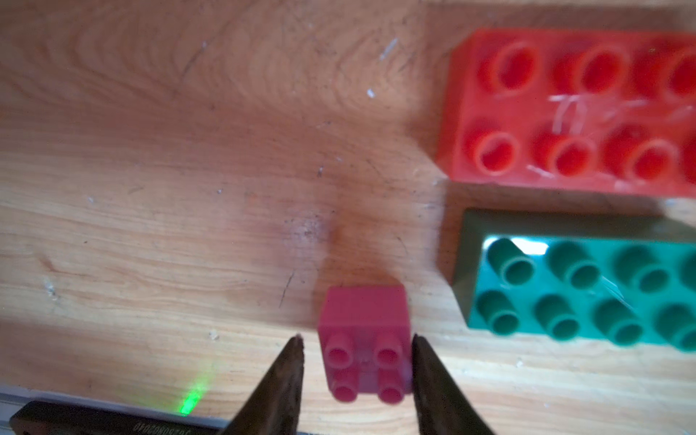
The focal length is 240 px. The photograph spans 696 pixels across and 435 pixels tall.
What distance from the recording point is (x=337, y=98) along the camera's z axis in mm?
76

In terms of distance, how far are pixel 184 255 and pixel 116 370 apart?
9.1cm

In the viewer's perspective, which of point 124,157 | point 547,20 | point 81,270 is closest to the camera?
point 547,20

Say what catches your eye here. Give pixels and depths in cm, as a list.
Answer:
- green brick (580, 286): 6.8 cm
- pink brick (364, 320): 8.3 cm

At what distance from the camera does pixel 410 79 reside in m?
0.072

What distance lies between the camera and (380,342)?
7.9 cm

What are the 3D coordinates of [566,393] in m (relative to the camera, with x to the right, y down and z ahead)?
(0.093, 0.074, 0.105)

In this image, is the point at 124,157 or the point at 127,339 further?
the point at 127,339

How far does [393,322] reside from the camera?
0.267 feet

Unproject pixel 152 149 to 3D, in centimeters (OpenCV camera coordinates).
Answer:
(-7.2, -2.1, 8.8)

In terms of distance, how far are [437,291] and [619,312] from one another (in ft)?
0.163

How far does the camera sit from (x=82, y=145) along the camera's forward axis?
0.296 feet

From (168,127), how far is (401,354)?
10.7 centimetres

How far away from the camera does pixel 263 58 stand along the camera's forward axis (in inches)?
2.93

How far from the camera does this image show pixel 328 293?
9.7 cm

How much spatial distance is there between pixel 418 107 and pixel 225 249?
88 millimetres

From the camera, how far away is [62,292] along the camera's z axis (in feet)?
0.383

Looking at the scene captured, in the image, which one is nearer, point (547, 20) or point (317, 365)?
point (547, 20)
